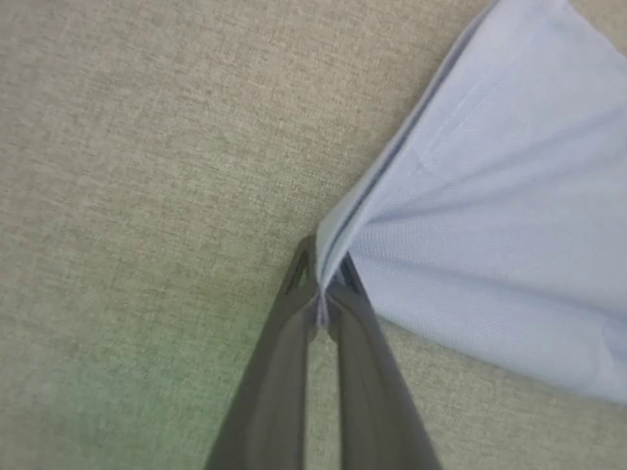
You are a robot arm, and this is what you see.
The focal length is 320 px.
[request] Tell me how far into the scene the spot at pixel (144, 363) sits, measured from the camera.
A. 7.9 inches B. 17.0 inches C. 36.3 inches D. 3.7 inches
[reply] D.
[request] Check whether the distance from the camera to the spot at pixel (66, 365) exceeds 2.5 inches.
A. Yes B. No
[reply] A.
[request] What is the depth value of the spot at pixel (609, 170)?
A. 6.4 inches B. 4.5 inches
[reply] B.
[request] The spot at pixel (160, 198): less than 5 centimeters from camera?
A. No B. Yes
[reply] A.
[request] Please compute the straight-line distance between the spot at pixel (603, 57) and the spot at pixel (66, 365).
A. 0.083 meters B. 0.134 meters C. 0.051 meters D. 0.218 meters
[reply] D.
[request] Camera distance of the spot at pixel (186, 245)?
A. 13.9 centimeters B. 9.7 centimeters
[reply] B.
